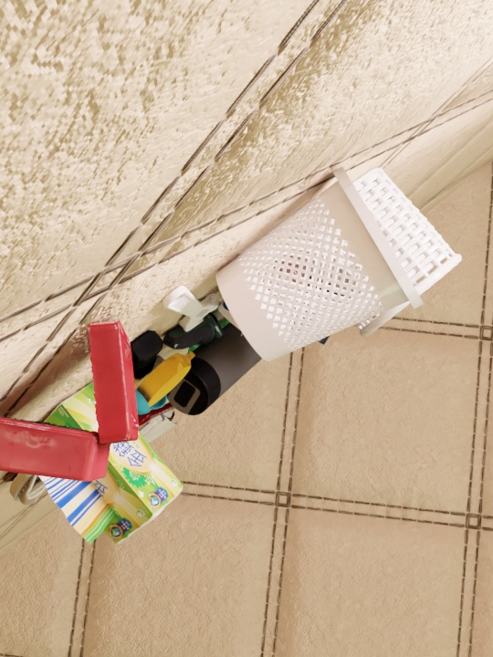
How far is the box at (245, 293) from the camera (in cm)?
140.2
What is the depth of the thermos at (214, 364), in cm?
134.3
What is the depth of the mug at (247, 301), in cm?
119.5
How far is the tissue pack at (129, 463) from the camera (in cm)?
109.9
